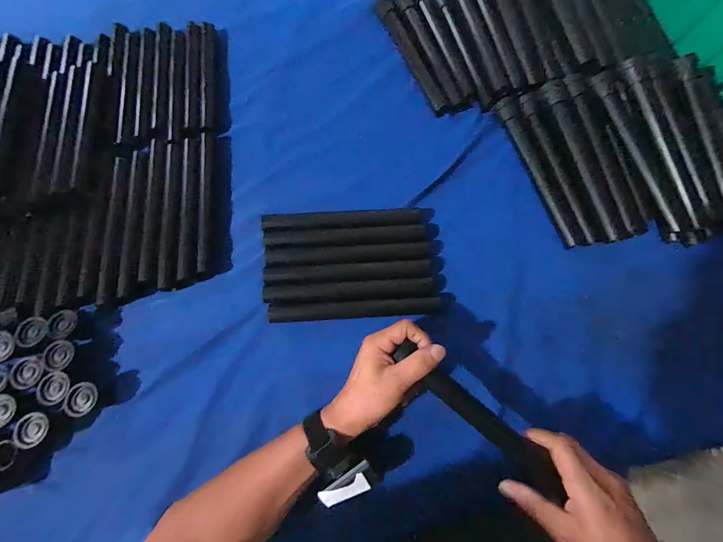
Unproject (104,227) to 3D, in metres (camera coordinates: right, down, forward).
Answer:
(-0.356, -0.061, 0.429)

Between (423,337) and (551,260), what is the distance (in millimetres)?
240

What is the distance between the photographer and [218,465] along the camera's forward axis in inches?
14.36

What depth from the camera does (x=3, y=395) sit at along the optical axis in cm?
35.8

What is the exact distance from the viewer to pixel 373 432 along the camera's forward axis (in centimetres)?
36.9

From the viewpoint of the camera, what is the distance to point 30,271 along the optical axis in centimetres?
40.9

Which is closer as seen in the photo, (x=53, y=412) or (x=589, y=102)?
(x=53, y=412)

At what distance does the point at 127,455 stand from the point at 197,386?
0.108 meters

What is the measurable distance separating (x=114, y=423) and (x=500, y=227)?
1.863ft

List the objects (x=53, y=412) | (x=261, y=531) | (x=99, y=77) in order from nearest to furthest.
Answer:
(x=261, y=531) < (x=53, y=412) < (x=99, y=77)

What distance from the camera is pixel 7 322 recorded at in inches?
14.97

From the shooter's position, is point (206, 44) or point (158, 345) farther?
point (206, 44)

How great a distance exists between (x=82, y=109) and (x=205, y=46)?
0.727 ft

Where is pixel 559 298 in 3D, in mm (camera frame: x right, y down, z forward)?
(269, 37, 420)

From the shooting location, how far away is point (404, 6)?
55.5 centimetres

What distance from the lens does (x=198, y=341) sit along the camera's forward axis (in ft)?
1.292

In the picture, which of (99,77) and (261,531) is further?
(99,77)

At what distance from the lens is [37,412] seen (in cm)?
34.8

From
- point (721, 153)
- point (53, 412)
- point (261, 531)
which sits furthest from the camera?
point (721, 153)

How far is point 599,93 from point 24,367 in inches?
33.06

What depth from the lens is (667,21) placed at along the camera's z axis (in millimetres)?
536

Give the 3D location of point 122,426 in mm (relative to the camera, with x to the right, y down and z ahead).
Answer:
(-289, 188, 373)

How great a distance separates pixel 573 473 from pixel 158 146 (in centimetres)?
65.3
